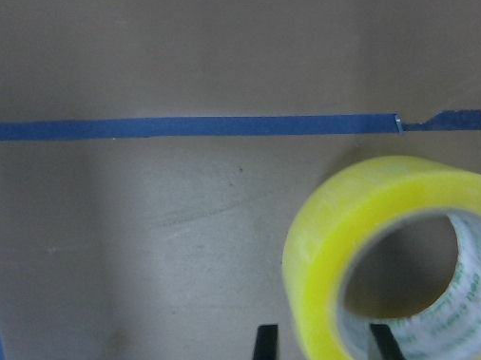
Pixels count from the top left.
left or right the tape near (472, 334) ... right
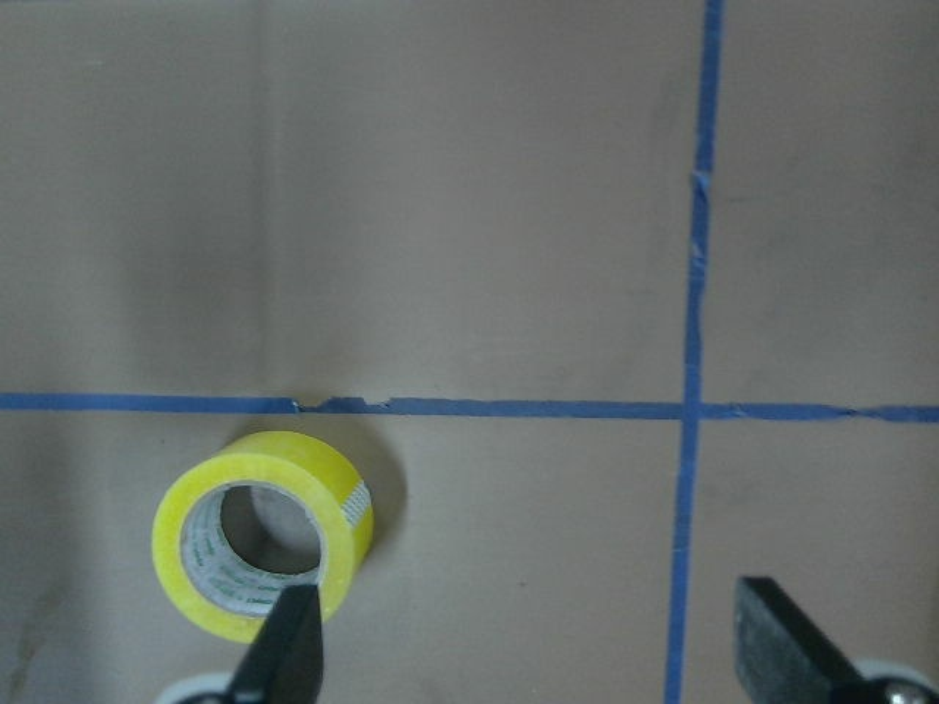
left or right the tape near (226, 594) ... left
